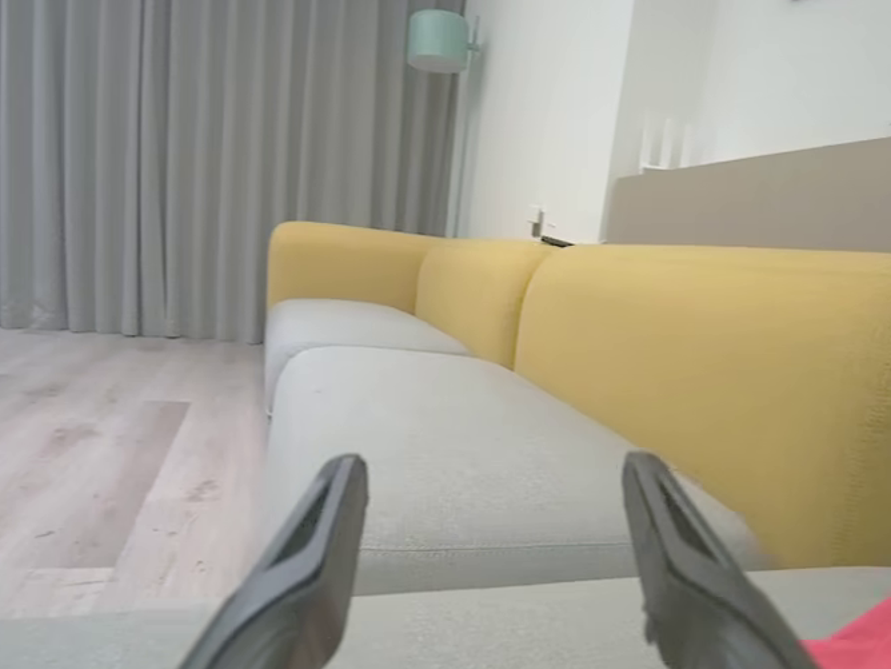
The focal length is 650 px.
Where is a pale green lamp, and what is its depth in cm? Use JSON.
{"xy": [440, 42], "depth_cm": 290.7}
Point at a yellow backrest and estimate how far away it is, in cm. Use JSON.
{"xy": [783, 395], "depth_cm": 82.3}
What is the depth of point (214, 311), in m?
3.382
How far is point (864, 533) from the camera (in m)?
0.748
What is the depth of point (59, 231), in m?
3.081
